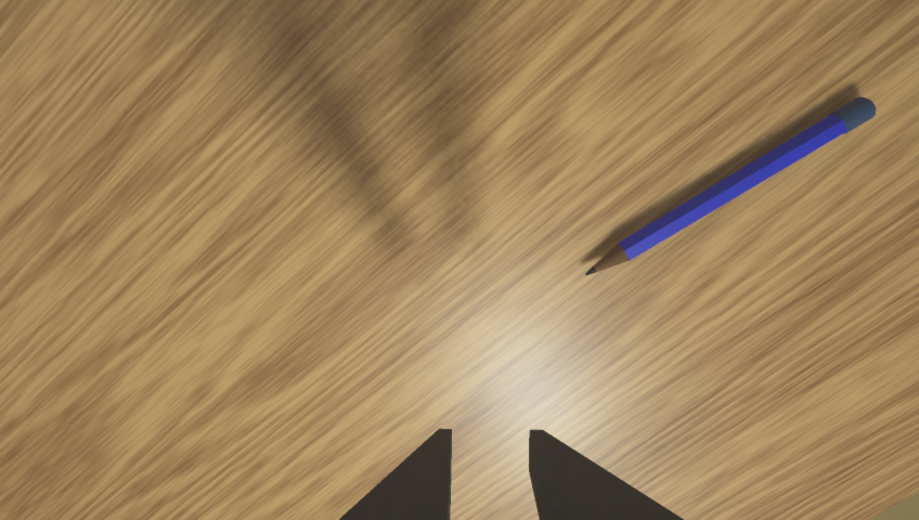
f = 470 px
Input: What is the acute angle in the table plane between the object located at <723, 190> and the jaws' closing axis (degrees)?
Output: 34°.
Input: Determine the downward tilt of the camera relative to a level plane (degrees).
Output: 71°.
